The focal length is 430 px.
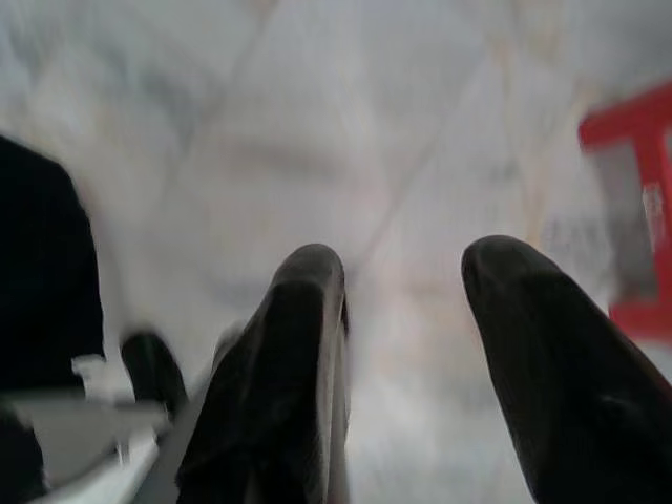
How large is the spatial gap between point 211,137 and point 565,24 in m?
0.56

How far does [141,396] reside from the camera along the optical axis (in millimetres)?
627

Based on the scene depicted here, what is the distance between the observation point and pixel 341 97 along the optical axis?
0.65 m

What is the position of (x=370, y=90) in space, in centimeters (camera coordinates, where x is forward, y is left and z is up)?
(64.5, -5.0, 24.1)

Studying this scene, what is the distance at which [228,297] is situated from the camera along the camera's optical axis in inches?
25.72

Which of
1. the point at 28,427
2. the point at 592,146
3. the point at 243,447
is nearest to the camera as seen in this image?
the point at 243,447

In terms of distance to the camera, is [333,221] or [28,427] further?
[333,221]

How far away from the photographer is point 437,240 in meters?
0.64

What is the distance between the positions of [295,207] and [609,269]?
488 millimetres

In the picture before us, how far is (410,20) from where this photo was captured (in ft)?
2.11

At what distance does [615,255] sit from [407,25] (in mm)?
472

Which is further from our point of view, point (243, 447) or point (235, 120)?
point (235, 120)

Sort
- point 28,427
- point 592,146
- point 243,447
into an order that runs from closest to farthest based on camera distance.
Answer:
point 243,447, point 28,427, point 592,146

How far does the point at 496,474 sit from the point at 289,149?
0.59 meters

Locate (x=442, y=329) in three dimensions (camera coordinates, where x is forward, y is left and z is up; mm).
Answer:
(642, -159, -122)

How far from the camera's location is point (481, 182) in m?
0.64

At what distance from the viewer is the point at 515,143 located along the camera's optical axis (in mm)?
639

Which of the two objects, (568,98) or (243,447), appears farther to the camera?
(568,98)

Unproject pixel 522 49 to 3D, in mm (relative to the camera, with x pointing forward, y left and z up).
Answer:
(638, -280, 302)

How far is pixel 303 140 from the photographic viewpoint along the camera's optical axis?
2.128ft

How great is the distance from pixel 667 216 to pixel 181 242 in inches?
26.39

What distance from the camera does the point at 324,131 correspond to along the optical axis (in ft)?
2.12

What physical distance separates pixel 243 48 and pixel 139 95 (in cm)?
17.9
